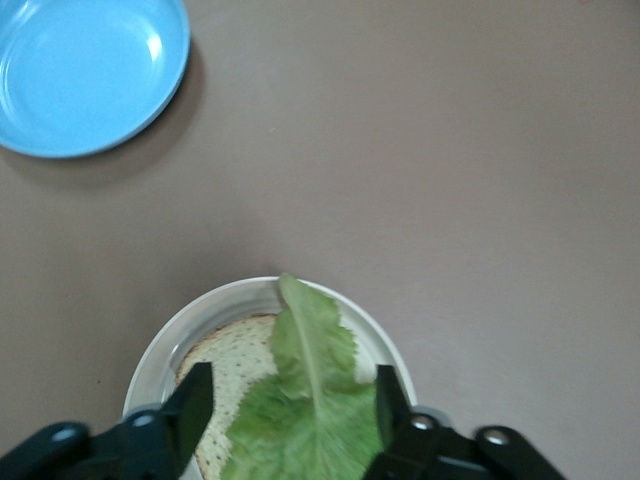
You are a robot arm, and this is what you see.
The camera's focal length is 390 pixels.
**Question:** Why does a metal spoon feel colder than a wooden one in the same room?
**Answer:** Metal conducts heat away from your hand faster than wood does.

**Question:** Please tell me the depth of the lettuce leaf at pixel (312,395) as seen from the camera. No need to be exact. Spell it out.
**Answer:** Two hundred fifty-five millimetres

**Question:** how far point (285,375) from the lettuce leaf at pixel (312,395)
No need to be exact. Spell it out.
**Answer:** Twenty-four millimetres

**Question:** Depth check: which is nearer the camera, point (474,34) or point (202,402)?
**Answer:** Point (202,402)

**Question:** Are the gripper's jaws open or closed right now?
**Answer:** They are open.

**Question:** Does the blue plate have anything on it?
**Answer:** No, the part of the blue plate in view is empty.

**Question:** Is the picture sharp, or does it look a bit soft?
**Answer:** It looks a bit soft, with slightly blurry details.

